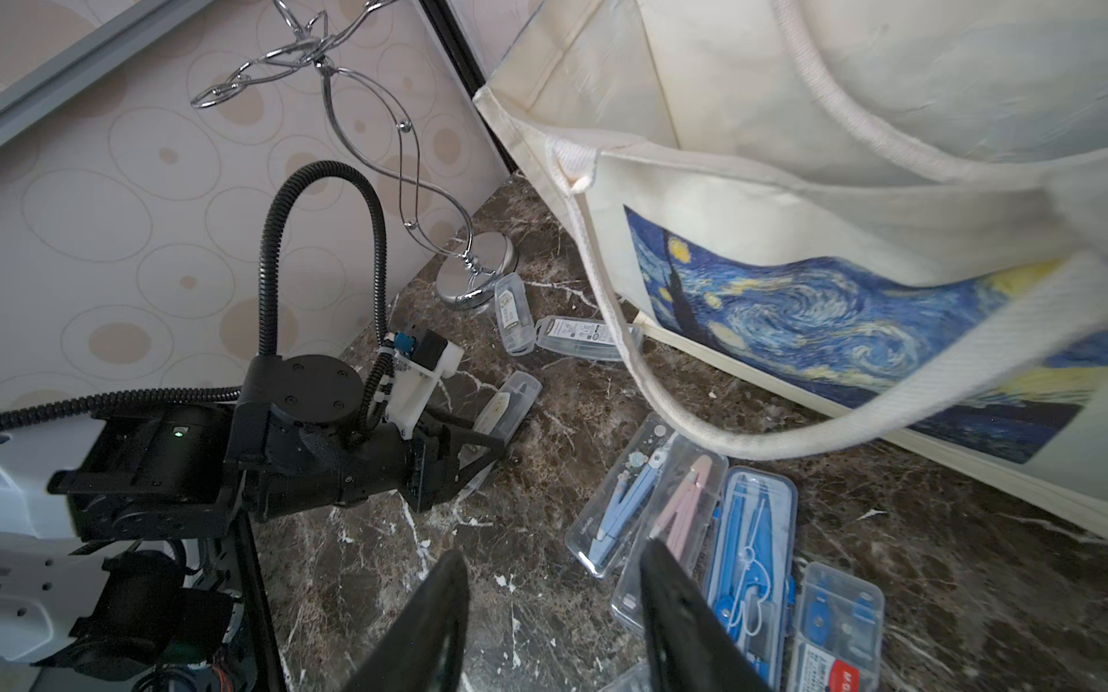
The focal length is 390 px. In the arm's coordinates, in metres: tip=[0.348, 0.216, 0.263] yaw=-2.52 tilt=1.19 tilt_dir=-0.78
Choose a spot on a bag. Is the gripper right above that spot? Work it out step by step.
Bag: pixel (886, 275)
Going straight down, the gripper lands at: (690, 648)
Gap right in the image ≈ 0.128 m
Gap up in the image ≈ 0.105 m
Image right, in the arm's axes = (cos(yaw), sin(yaw)) = (cos(-2.52), sin(-2.52)) = (-0.813, -0.582)
Image up, in the arm's axes = (-sin(yaw), cos(yaw)) = (0.582, -0.813)
Move = gap right * image right + gap up * image up = 0.128 * (-0.813, -0.582) + 0.105 * (0.582, -0.813) = (-0.043, -0.160) m
Target = tip + move = (0.348, 0.216) + (-0.043, -0.160) = (0.305, 0.056) m
Distance to move = sqrt((-0.043)^2 + (-0.160)^2) = 0.166 m
Lined up (within 0.02 m)? 0.166 >= 0.02, so no
